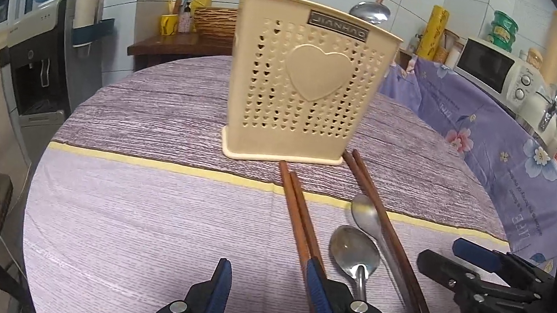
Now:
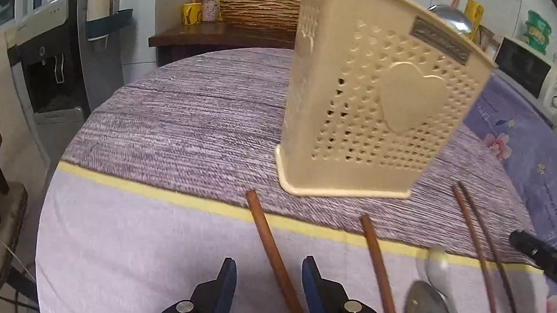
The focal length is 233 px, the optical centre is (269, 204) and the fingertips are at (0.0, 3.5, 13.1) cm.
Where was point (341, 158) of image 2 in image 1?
[267, 126]
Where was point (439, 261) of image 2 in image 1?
[366, 212]
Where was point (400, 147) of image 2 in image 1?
[319, 115]
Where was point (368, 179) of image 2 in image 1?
[297, 146]
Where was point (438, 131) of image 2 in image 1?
[352, 99]
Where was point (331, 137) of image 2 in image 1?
[257, 108]
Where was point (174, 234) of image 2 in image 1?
[138, 185]
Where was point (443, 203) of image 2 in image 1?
[379, 172]
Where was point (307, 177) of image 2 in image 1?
[242, 143]
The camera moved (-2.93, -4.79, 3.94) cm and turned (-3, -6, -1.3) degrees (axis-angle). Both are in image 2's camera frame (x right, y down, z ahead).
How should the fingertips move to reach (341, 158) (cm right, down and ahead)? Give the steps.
In image 1: (267, 126)
Lens distortion: too large to triangulate
Estimated depth ≈ 15.6 cm
Right of the camera ≈ 5.0 cm
Down from the camera ≈ -3.2 cm
From the fingertips = (right, down, depth) - fingertips = (5.0, -3.2, 15.6) - (0.0, 3.5, 13.1) = (5.0, -6.7, 2.5) cm
Between the fingers? no
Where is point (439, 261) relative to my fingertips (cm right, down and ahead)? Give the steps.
In image 1: (366, 212)
Lens distortion: too large to triangulate
Estimated depth ≈ 14.7 cm
Right of the camera ≈ 13.7 cm
Down from the camera ≈ 4.6 cm
From the fingertips = (right, down, depth) - fingertips = (13.7, 4.6, 14.7) - (0.0, 3.5, 13.1) = (13.7, 1.1, 1.6) cm
Between the fingers? no
